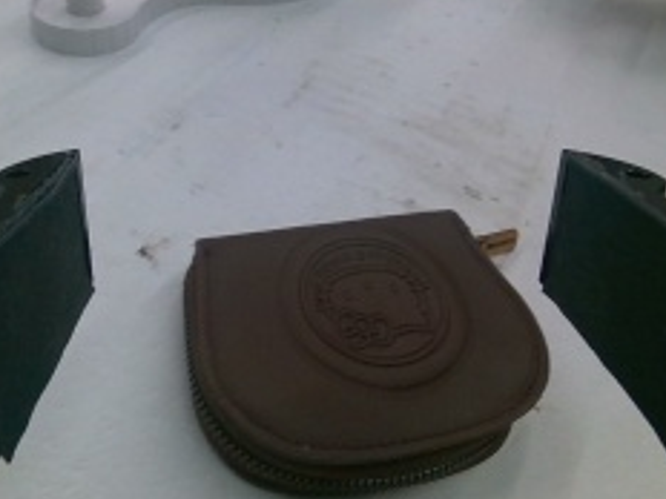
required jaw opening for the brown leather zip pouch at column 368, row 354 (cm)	10.8
